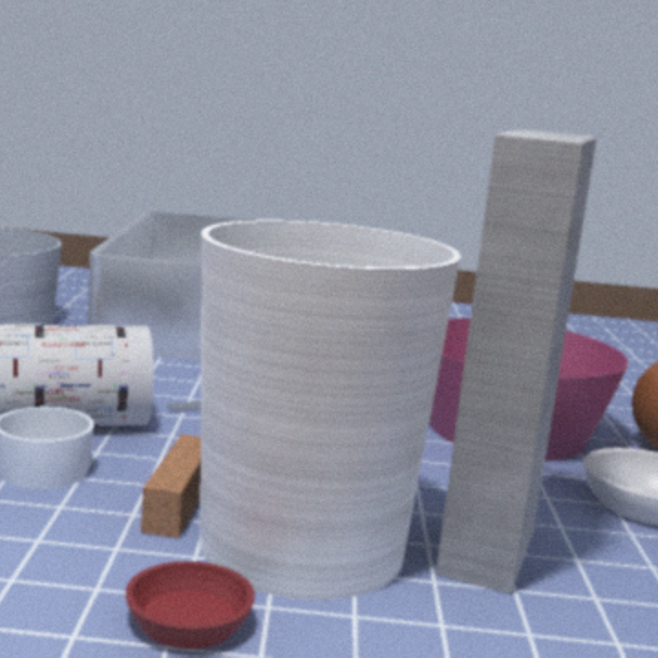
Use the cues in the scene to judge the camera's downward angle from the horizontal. 14°
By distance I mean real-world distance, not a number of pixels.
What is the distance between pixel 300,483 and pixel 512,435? 10.5 cm
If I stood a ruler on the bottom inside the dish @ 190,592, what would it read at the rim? 1.1 cm
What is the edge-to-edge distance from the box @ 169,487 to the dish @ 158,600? 4.9 cm
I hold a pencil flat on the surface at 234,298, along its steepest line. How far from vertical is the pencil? 3°
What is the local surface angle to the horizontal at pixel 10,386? 84°
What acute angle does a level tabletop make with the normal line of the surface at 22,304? 6°
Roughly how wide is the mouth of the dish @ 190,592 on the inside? 5.1 cm
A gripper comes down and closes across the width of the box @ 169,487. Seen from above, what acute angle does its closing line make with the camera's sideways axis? 4°
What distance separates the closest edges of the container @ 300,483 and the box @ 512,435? 0.9 cm
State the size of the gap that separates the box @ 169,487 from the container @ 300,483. 0.9 cm
